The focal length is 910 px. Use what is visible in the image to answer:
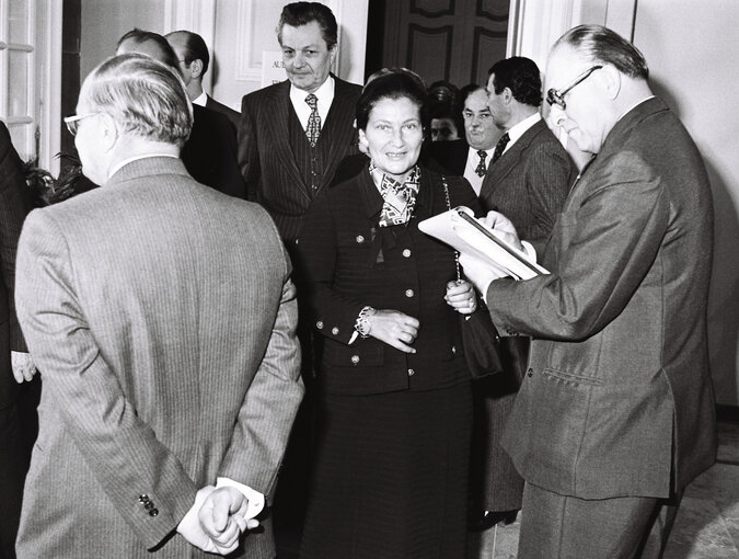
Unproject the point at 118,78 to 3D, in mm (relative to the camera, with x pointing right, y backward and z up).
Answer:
(-469, -1709, 376)

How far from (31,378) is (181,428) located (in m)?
1.39

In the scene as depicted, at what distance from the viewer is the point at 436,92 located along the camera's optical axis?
5.39 m

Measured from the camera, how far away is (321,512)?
9.43 ft

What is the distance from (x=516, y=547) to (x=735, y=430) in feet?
7.58

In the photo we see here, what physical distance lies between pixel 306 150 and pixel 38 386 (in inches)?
66.6

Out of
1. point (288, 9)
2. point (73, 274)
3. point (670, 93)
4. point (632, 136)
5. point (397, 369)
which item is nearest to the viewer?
point (73, 274)

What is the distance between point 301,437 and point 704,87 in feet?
10.1

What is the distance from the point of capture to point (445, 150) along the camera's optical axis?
16.1 feet

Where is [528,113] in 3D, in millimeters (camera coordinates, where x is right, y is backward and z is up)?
(700, -4027, 732)

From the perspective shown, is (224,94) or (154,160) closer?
(154,160)

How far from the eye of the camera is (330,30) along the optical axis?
4.39 meters

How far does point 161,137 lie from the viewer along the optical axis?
5.72ft

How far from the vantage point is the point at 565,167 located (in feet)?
12.1

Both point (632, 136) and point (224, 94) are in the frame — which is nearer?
point (632, 136)

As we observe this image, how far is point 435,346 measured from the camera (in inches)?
108

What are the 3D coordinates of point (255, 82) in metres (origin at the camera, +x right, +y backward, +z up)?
(-0.74, -5.91, 1.27)

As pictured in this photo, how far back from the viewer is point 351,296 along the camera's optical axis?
2.78 meters

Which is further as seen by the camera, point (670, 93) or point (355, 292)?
point (670, 93)

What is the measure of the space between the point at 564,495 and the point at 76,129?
137 cm

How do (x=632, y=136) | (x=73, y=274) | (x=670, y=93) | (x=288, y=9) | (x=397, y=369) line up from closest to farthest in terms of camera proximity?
(x=73, y=274), (x=632, y=136), (x=397, y=369), (x=288, y=9), (x=670, y=93)

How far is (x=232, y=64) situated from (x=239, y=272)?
14.5 feet

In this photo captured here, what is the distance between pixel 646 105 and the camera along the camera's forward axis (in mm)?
2093
